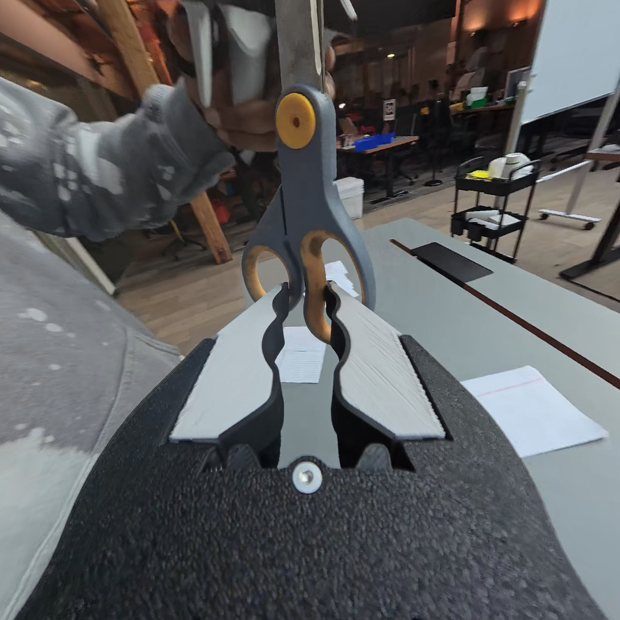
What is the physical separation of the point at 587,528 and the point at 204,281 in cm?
290.7

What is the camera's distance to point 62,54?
12.888 ft

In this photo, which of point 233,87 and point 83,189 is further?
point 83,189

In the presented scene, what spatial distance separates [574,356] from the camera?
1.567 ft

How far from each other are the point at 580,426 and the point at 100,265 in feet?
12.777

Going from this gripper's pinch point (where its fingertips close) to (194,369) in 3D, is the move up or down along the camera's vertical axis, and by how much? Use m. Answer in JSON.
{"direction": "down", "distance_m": 0.033}

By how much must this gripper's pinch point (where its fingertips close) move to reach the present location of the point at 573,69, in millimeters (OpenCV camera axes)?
(1538, -1388, 1365)

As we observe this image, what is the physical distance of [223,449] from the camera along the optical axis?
0.063 meters

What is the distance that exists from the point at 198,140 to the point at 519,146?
6.384 metres

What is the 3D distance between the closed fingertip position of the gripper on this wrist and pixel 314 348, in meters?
0.488

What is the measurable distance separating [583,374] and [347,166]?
15.326 feet

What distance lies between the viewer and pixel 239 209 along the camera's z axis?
4940mm

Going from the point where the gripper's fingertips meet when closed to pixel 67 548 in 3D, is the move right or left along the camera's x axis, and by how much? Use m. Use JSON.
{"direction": "left", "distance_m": 0.042}

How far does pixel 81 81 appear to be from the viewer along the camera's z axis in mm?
4407

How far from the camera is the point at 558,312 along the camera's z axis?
0.565 metres

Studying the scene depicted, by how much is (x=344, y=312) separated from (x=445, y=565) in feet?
0.255

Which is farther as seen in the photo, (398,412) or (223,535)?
(398,412)

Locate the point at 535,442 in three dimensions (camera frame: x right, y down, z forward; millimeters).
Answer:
(334, 196, 385)

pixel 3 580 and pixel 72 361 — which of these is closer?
pixel 3 580

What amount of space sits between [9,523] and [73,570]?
5.63 inches

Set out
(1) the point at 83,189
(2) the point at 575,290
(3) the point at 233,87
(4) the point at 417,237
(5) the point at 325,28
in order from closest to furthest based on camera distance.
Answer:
1. (5) the point at 325,28
2. (3) the point at 233,87
3. (1) the point at 83,189
4. (4) the point at 417,237
5. (2) the point at 575,290

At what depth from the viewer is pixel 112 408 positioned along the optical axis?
0.635 ft

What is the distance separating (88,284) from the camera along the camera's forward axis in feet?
0.806

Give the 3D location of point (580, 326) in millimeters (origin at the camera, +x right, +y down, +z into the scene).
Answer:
(547, 34, 525)

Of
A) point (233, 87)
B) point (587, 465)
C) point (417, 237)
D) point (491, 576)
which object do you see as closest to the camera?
point (491, 576)

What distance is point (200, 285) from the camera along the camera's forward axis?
8.941 ft

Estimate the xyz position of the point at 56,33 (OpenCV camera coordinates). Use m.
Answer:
(-3.870, -4.220, 3.973)
